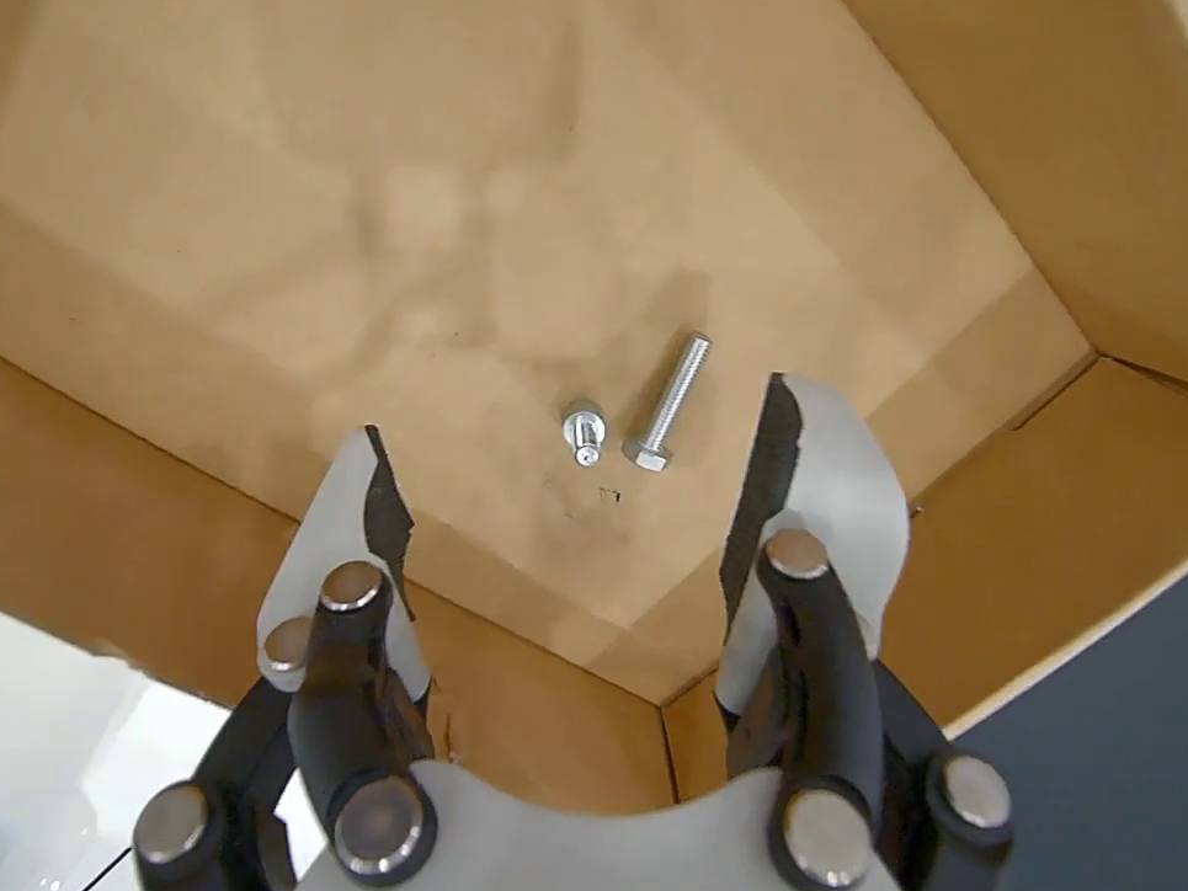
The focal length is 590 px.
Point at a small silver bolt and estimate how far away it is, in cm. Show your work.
Location: (582, 420)
Edge pixels: (584, 401), (584, 467)
Span in pixels = 467 − 401 = 66 px
Real span ≈ 1.9 cm
Depth = focal length × real span ÷ span in pixels = 590 × 1.9 ÷ 66 = 17.0 cm
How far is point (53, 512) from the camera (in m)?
0.137
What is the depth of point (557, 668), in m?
0.219
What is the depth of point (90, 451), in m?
0.155
